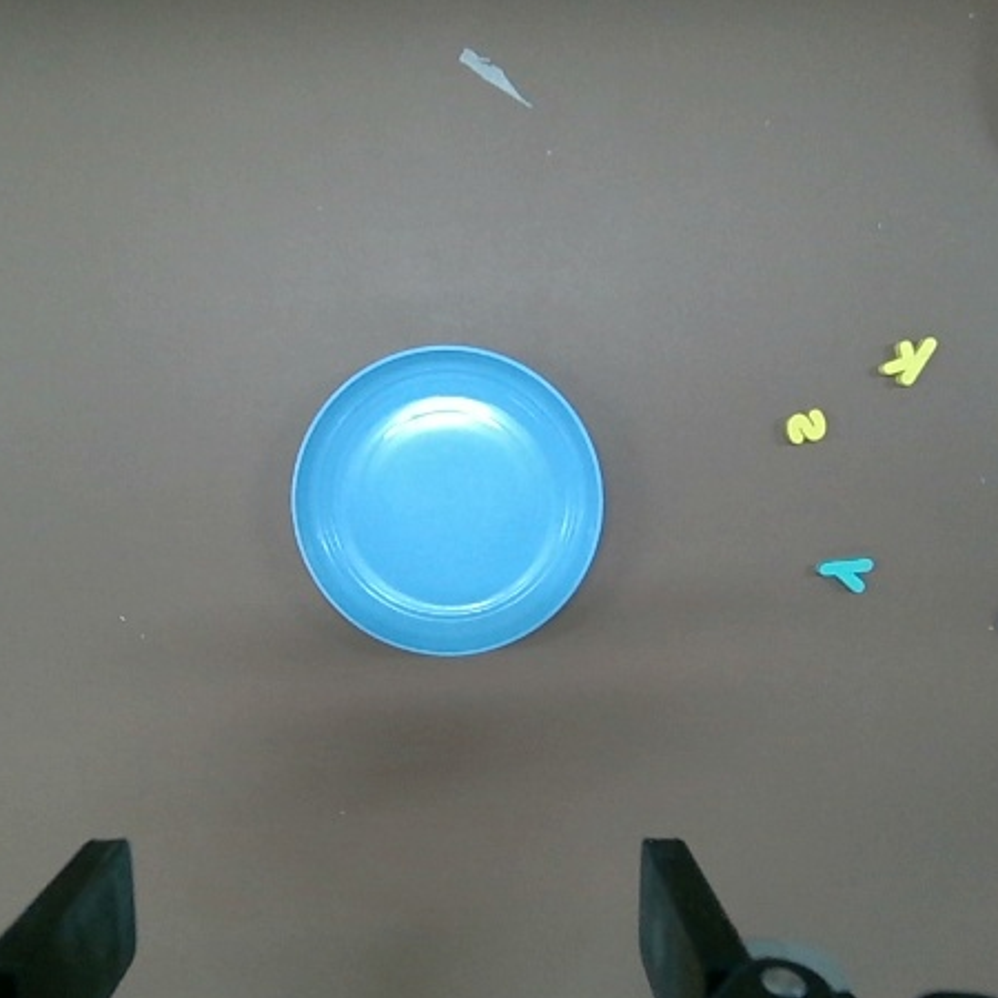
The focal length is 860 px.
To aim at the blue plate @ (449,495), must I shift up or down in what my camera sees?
up
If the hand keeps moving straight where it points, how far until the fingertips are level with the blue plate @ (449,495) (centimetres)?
40 centimetres
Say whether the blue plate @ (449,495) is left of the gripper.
no
